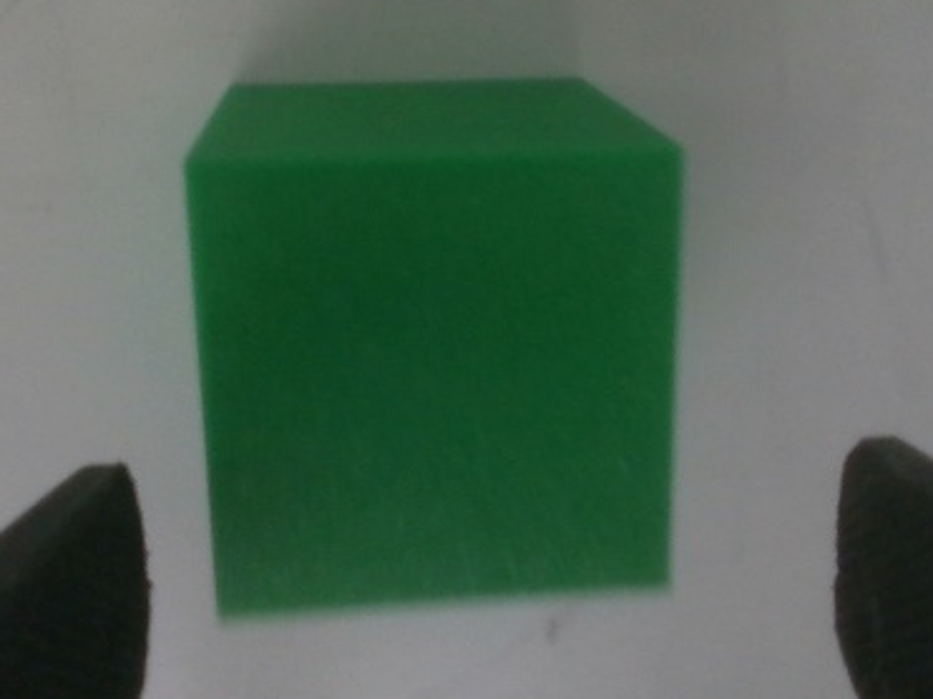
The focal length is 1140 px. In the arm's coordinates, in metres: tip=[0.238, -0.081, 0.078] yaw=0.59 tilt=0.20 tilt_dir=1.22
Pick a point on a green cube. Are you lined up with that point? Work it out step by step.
Green cube: pixel (431, 345)
Going straight down, the gripper lands at: (501, 549)
Gap right in the picture ≈ -0.007 m
Gap up in the picture ≈ 0.022 m
Picture right, in the arm's axes = (cos(yaw), sin(yaw)) = (cos(0.59), sin(0.59)) = (0.831, 0.556)
Picture up, in the arm's axes = (-sin(yaw), cos(yaw)) = (-0.556, 0.831)
Move = gap right × picture right + gap up × picture up = -0.007 × (0.831, 0.556) + 0.022 × (-0.556, 0.831) = (-0.018, 0.014) m
Target = tip + move = (0.238, -0.081) + (-0.018, 0.014) = (0.220, -0.067) m
Length of the move = √((-0.018)² + 0.014²) = 0.023 m
Lined up (within 0.02 m)? 0.023 ≥ 0.02, so no
